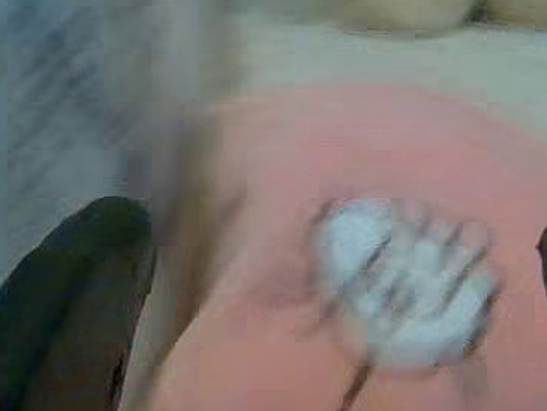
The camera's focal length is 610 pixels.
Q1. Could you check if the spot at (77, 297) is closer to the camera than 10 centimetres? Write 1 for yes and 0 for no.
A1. 1

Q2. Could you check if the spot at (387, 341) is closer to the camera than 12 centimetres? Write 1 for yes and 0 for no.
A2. 0

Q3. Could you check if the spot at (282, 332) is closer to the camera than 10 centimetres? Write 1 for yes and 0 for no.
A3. 0

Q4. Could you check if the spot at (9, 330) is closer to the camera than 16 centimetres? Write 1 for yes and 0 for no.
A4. 1

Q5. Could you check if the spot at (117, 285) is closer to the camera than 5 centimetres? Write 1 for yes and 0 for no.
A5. 0

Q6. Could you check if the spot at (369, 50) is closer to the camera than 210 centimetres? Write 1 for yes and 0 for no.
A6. 1

